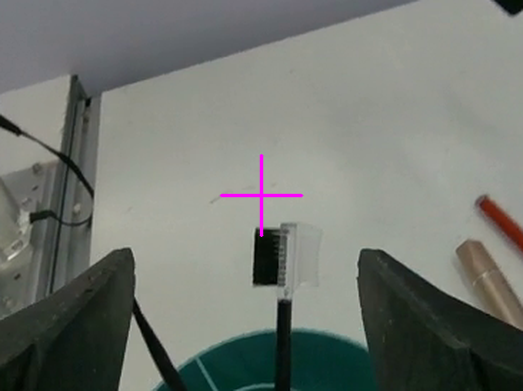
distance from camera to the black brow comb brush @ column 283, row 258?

21.0 cm.

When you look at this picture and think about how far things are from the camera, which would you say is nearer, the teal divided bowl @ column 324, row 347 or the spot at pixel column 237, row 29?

The teal divided bowl @ column 324, row 347.

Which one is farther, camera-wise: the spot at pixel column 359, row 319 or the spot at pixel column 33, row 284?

The spot at pixel column 33, row 284.

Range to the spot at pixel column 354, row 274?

41.2 cm.

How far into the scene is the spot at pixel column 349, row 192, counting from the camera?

47.7 cm.

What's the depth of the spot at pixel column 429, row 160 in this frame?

48.4 cm.

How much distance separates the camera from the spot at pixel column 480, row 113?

51.7 cm.

